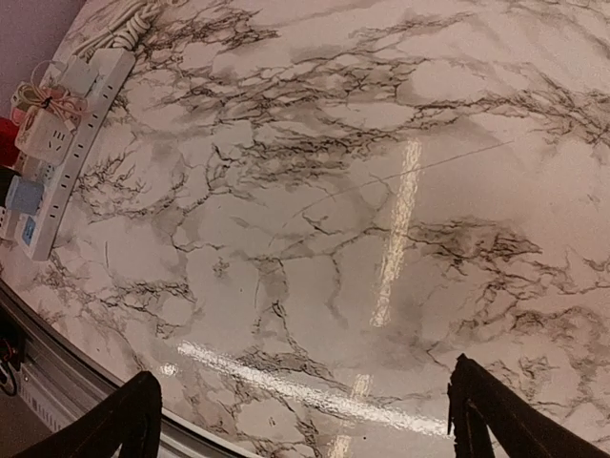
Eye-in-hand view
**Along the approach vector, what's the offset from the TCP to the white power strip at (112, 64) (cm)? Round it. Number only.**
34

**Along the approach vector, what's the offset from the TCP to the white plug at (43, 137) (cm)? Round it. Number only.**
25

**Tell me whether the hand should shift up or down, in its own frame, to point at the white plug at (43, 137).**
up

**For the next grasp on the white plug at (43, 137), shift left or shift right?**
left

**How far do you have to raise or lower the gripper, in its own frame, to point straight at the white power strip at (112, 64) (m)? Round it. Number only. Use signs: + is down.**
-0.12

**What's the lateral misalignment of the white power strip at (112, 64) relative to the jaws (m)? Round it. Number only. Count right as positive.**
-0.24

